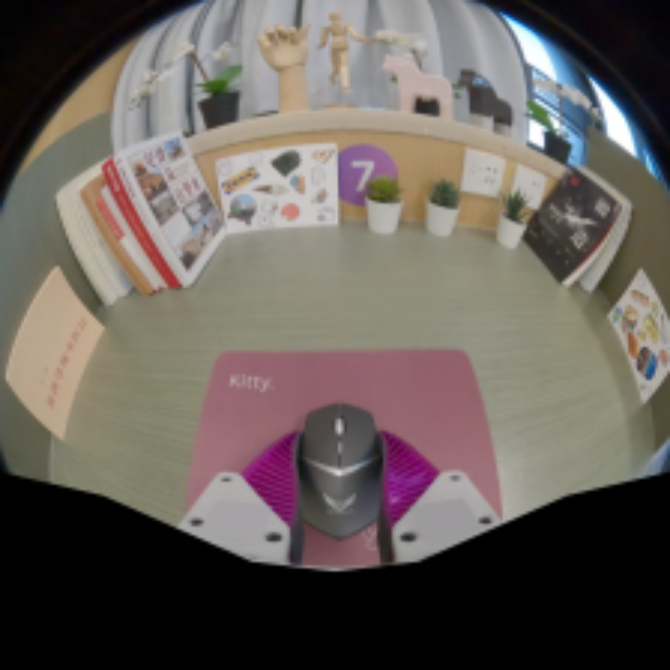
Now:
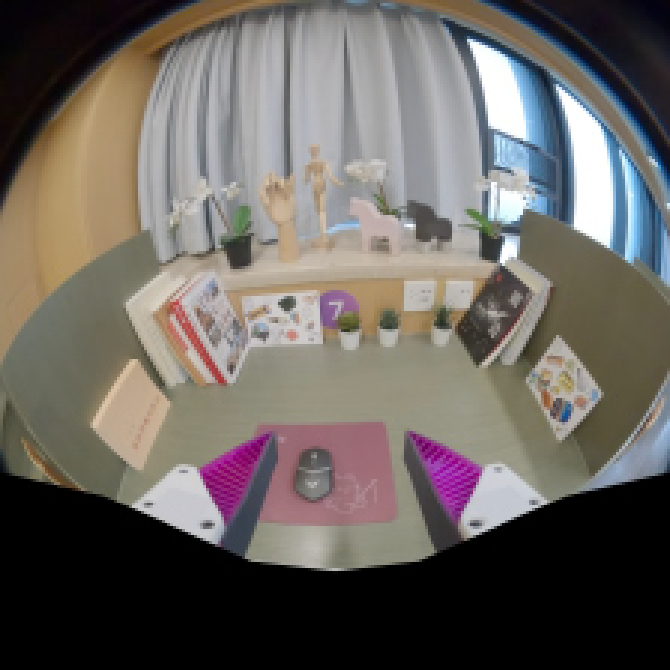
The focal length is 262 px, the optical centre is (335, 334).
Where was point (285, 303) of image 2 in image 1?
[283, 163]
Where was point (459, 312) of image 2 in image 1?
[529, 210]
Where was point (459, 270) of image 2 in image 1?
[530, 157]
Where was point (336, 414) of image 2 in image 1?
[374, 332]
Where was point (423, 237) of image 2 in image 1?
[481, 112]
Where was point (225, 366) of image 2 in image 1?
[178, 256]
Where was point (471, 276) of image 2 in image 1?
[542, 169]
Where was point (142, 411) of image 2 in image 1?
[60, 344]
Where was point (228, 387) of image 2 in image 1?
[184, 292]
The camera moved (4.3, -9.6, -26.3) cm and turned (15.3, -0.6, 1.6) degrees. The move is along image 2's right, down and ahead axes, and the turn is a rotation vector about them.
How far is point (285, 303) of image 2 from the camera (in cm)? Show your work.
Match in image 1: (283, 163)
Lens distortion: too large to triangulate
Depth ≈ 68.9 cm
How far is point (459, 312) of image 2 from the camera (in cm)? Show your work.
Match in image 1: (529, 210)
Lens distortion: too large to triangulate
Depth ≈ 70.8 cm
